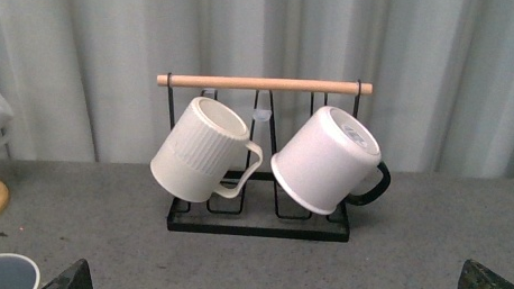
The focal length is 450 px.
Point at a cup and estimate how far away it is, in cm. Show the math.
Location: (190, 165)
Edge pixels: (182, 198), (237, 115)
Apparent span = √((237 − 182)² + (198 − 115)²) = 100 px
Actual span ≈ 11.4 cm
Distance from the camera = focal length × actual span / apparent span = 450 × 11.4 / 100 = 51.3 cm
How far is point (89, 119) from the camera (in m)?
0.691
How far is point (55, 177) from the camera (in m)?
0.671
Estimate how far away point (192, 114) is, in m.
0.477
